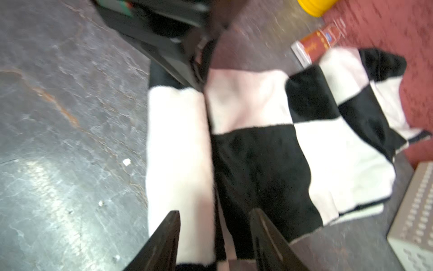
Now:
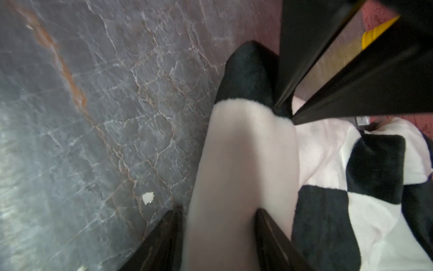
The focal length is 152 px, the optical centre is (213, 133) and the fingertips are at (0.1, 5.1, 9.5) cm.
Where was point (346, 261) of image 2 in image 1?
[297, 174]
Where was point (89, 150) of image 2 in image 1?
[87, 145]
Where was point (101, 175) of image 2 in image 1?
[96, 156]
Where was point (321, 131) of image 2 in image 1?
[243, 86]
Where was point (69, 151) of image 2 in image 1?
[77, 148]
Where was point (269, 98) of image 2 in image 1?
[172, 81]
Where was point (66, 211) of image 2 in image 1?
[84, 176]
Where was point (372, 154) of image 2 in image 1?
[299, 87]
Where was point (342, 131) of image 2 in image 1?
[268, 79]
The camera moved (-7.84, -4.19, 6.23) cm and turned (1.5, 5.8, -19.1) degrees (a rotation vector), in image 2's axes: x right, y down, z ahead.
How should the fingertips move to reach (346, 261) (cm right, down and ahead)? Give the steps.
Same point in image 1: (297, 174)
Lens distortion: small
With the camera's turn undone = (297, 174) rotated by (-1.5, -5.8, 19.1) degrees = (261, 198)
Shift in x = 261 - 346 = -85 px
Pixels from centre = 261 - 213 = 48 px
Depth = (focal length × move right - pixels from centre × move ahead) / shift = (152 × (-7.84) - 48 × 6.23) / (-85) = (-1191.68 - 299.04) / (-85) = -1490.72 / (-85) = 17.5 cm
Right of the camera ≈ 15.3 cm
Down from the camera ≈ 13.8 cm
Offset = (right, down, depth) - fingertips = (15.3, 13.8, 17.5) - (0.1, 5.1, 9.5) = (15.2, 8.7, 8.0) cm
Would closing now pinch that exact spot? no
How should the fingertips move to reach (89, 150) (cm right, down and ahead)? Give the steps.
Same point in image 1: (87, 145)
Lens distortion: small
With the camera's turn undone = (87, 145) rotated by (-1.5, -5.8, 19.1) degrees = (62, 102)
Shift in y = 102 - 150 = -48 px
Pixels from centre = 102 - 133 = -31 px
Depth = (focal length × move down - pixels from centre × move ahead) / shift = (152 × (-4.19) - (-31) × 6.23) / (-48) = (-636.88 - (-193.13)) / (-48) = -443.75 / (-48) = 9.2 cm
Right of the camera = (x - centre x) × depth / focal length = (89 - 213) × 9.2 / 152 = -7.5 cm
Down from the camera = (y - centre y) × depth / focal length = (150 - 133) × 9.2 / 152 = 1.0 cm
Offset = (right, down, depth) - fingertips = (-7.5, 1.0, 9.2) - (0.1, 5.1, 9.5) = (-7.6, -4.1, -0.3) cm
Would closing now pinch that exact spot? no
